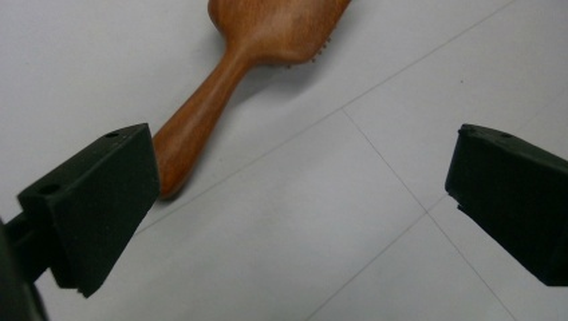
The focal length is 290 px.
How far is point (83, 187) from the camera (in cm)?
6.0
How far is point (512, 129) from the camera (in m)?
0.228
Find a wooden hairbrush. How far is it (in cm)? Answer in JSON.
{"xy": [275, 31], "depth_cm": 17.9}
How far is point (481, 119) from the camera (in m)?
0.227
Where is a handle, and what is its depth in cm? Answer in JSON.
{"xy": [180, 139], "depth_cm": 16.6}
